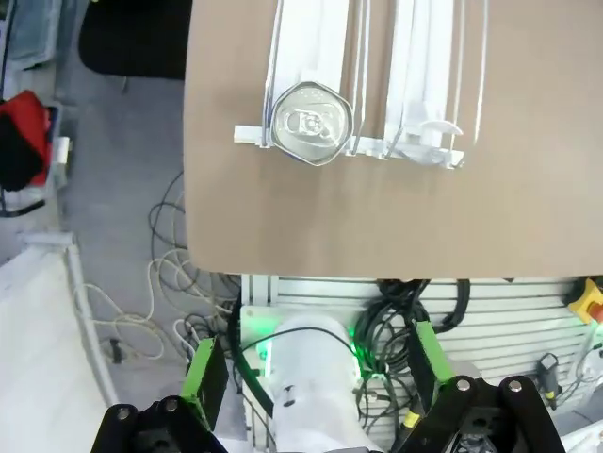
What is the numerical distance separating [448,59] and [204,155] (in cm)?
28.1

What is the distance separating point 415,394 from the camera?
2.014 ft

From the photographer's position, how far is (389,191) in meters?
0.366

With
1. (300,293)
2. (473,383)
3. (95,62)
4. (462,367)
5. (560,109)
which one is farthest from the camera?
(95,62)

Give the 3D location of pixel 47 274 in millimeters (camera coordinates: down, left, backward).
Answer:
(183, 1110, -1190)

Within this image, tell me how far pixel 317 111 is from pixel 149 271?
1357 millimetres

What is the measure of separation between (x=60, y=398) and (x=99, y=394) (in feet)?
1.113

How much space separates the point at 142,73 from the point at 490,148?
0.827 meters

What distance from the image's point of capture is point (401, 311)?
547 millimetres

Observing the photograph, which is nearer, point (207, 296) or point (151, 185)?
point (151, 185)

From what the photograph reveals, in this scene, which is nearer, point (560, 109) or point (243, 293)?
point (560, 109)

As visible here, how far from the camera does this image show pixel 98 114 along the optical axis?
1.152 m

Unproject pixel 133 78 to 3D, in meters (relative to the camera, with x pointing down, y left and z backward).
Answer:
(-0.589, 0.653, -1.117)

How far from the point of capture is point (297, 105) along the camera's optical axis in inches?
7.94

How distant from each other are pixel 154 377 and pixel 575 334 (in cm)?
178.3

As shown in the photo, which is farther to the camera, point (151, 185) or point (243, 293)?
point (151, 185)

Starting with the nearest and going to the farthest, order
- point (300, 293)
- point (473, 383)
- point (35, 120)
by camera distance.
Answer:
point (473, 383), point (300, 293), point (35, 120)

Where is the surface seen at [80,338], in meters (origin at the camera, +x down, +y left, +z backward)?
(0.529, 1.108, -1.399)

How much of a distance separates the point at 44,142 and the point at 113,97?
326 mm

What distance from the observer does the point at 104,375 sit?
1510 mm

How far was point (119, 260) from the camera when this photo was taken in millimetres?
1345

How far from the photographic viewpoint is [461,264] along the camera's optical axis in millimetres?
400

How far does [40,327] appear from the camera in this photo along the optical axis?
112.3 centimetres
